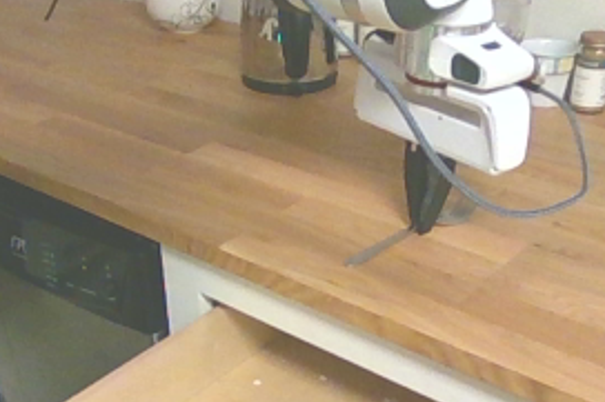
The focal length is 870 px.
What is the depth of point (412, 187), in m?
0.881
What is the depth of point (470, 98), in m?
0.764
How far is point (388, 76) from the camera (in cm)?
85.2
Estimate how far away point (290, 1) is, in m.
0.746
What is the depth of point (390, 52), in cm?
85.1
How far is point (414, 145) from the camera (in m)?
0.859
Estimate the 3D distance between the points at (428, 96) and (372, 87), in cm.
7.4
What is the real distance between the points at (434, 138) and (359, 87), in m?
0.111
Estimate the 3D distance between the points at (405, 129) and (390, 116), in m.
0.024
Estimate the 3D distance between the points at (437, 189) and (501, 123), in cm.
12.3
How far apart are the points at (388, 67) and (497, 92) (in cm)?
13.2
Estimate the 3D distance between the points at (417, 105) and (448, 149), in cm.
5.4
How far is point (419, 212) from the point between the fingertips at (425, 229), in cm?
2.5
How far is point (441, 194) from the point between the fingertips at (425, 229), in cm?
4.9
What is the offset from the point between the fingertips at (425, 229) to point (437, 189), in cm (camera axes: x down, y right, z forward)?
-3.7, 0.4, -4.3
